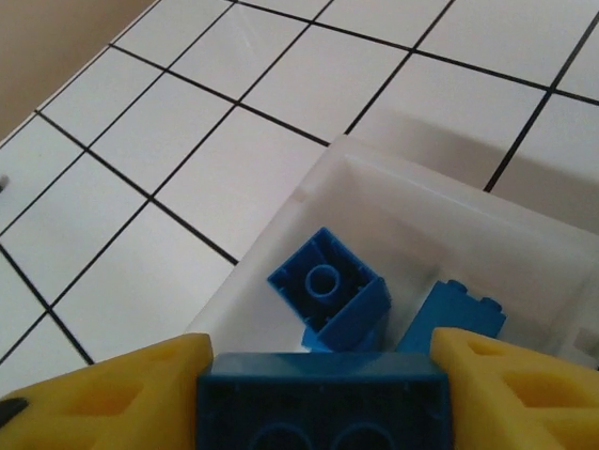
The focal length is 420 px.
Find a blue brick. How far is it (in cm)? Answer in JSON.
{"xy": [337, 401], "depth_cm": 7.4}
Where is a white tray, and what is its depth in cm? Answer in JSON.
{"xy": [421, 226], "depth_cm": 18.9}
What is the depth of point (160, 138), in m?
0.342
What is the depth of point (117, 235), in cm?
30.5
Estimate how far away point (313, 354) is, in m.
0.092
